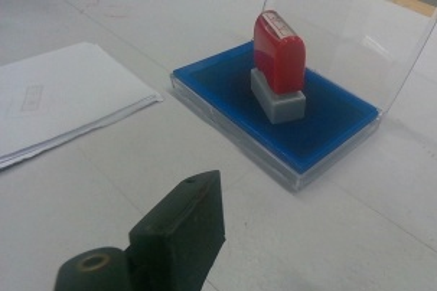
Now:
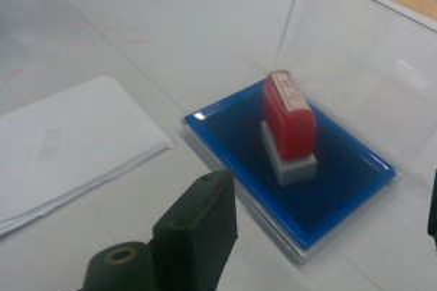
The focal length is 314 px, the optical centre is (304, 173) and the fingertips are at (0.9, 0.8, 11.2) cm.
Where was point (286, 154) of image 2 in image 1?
[278, 88]
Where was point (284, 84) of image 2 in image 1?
[274, 20]
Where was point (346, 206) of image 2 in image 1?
[335, 139]
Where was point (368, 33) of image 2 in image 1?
out of view
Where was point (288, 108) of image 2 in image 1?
[280, 36]
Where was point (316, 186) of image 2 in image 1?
[306, 123]
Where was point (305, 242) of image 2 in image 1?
[299, 166]
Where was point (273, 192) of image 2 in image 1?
[266, 129]
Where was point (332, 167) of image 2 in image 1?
[319, 110]
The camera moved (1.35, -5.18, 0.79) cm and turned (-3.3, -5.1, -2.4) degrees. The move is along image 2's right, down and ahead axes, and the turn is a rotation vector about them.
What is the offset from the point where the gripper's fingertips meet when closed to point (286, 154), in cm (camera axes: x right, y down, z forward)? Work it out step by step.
Same point in image 1: (278, 88)
Lens distortion: small
With the camera's turn undone = (278, 88) rotated by (3.3, 5.1, 2.4) degrees = (310, 68)
Disparity in y = 68 - 154 = -86 px
Pixels from centre = 68 - 173 = -105 px
Depth = (focal length * move down - pixels from centre * move ahead) / disparity = (314 * (-5.18) - (-105) * 0.79) / (-86) = (-1626.52 - (-82.95)) / (-86) = -1543.57 / (-86) = 17.9 cm
Right of the camera = (x - centre x) * depth / focal length = (286 - 304) * 17.9 / 314 = -1.0 cm
Down from the camera = (y - centre y) * depth / focal length = (154 - 173) * 17.9 / 314 = -1.1 cm
Offset = (right, down, depth) - fingertips = (-1.0, -1.1, 17.9) - (0.9, 0.8, 11.2) = (-1.9, -1.9, 6.7) cm
Between the fingers? no
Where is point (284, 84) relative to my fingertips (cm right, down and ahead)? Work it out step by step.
Same point in image 1: (274, 20)
Lens distortion: small
With the camera's turn undone = (274, 20) rotated by (3.3, 5.1, 2.4) degrees = (309, -3)
Disparity in y = -3 - 84 = -87 px
Pixels from centre = -3 - 173 = -176 px
Depth = (focal length * move down - pixels from centre * move ahead) / disparity = (314 * (-5.18) - (-176) * 0.79) / (-87) = (-1626.52 - (-139.04)) / (-87) = -1487.48 / (-87) = 17.1 cm
Right of the camera = (x - centre x) * depth / focal length = (284 - 304) * 17.1 / 314 = -1.1 cm
Down from the camera = (y - centre y) * depth / focal length = (84 - 173) * 17.1 / 314 = -4.8 cm
Offset = (right, down, depth) - fingertips = (-1.1, -4.8, 17.1) - (0.9, 0.8, 11.2) = (-2.0, -5.6, 5.9) cm
Between the fingers? no
